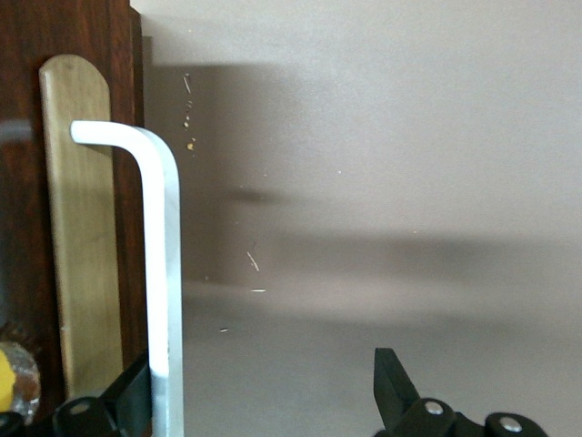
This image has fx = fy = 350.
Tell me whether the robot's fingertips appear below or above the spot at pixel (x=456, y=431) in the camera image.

above

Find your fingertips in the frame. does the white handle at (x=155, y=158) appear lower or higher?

higher

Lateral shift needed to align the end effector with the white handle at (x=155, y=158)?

37 mm to the left

